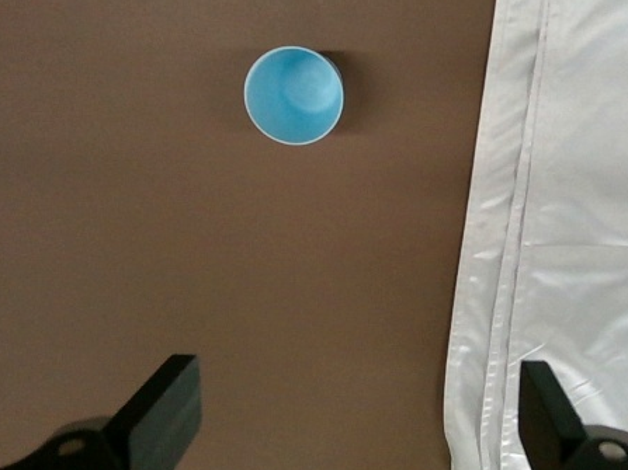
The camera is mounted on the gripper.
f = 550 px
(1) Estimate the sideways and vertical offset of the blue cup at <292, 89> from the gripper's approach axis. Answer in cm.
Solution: It's 8.3cm left and 11.5cm up.
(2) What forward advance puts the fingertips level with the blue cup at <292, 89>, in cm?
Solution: About 34.2cm along the axis.
